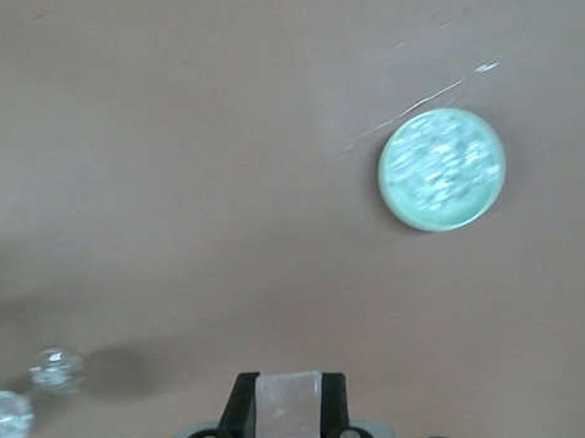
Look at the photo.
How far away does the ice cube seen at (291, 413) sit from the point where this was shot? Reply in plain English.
Measured from the camera, the ice cube seen at (291, 413) is 0.159 meters away.
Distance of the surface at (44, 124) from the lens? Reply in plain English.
Looking through the camera, the surface at (44, 124) is about 0.631 meters away.
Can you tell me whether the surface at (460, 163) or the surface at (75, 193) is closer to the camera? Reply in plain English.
Between the surface at (460, 163) and the surface at (75, 193), the lens is nearest to the surface at (460, 163).
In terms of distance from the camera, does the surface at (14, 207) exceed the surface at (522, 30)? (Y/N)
Y.
